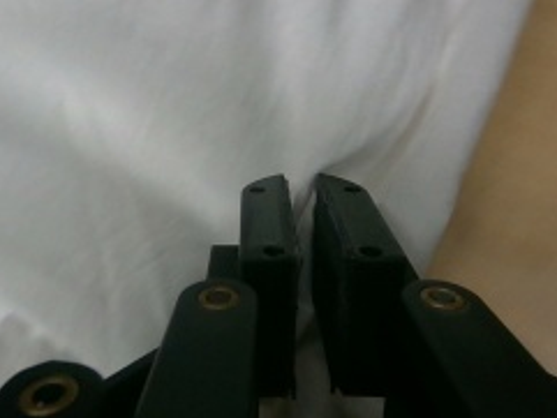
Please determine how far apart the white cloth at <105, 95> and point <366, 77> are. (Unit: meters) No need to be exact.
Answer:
0.07 m
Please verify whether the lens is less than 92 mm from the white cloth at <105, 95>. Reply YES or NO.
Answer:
NO
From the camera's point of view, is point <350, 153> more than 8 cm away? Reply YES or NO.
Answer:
YES
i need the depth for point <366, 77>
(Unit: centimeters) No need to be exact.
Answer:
12 cm
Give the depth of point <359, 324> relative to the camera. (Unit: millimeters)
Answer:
76 mm
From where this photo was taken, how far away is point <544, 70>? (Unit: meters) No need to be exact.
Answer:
0.14 m
